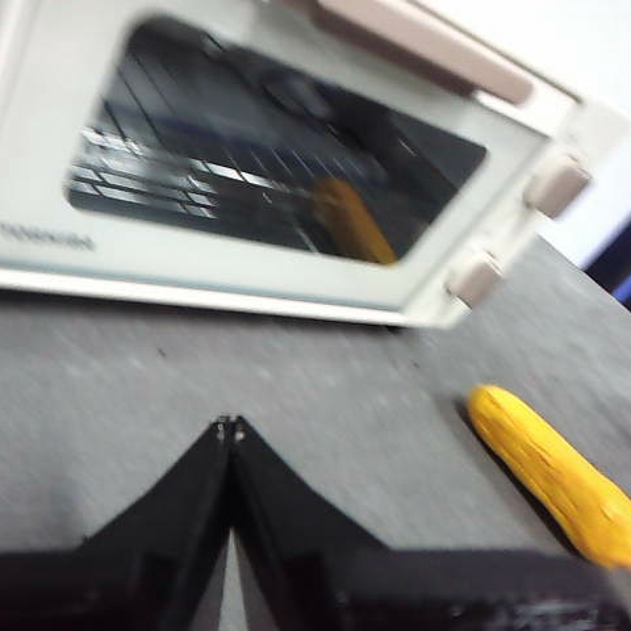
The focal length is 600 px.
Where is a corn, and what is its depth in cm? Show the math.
Pixel: (555, 473)
Opposite edges: (535, 499), (580, 453)
Apparent span = √((580 - 535)² + (499 - 453)²) = 64 px
Physical span ≈ 4.1 cm
Distance from the camera = focal length × physical span / apparent span = 600 × 4.1 / 64 = 38.4 cm
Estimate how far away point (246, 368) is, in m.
0.342
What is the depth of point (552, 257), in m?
0.926
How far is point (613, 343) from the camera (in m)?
0.728
